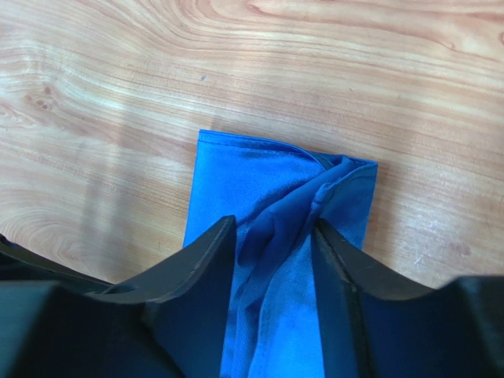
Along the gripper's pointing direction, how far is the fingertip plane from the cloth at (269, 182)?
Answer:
28 mm in the pointing direction.
